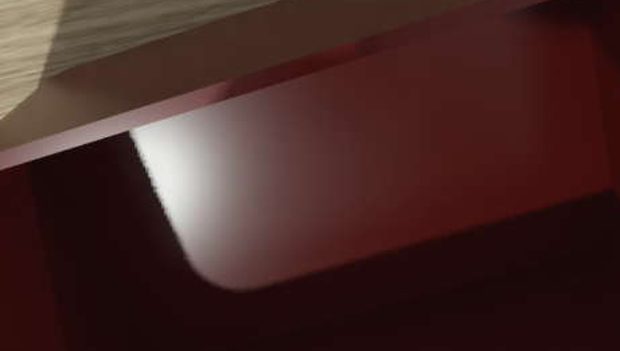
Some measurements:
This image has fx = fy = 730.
(1) Is the point at column 166, row 113 nearer the camera than the bin at column 362, row 227, or is it the reverse?
Solution: point at column 166, row 113
(2) How far apart, point to point, are the bin at column 362, row 227 and the point at column 32, row 162 in centimetres?
Solution: 12.1
(3) How far is the point at column 219, row 159 from me, looking through this camera in centimetres?
Solution: 26.7
(4) In this picture, how far from the camera is the point at column 32, row 162 in centimetres?
Solution: 25.3
(5) Which has the larger distance to the camera, the point at column 386, row 18 or the point at column 198, row 158?
Solution: point at column 198, row 158
(6) Give me the depth of the point at column 398, row 172. Answer in centimetres.
Solution: 27.0
(7) camera to the point at column 406, row 4 distance pls
Answer in centimetres.
Solution: 18.1
(8) how far away is the point at column 219, row 159 from the point at column 166, row 113
Answer in centimetres.
Solution: 9.7
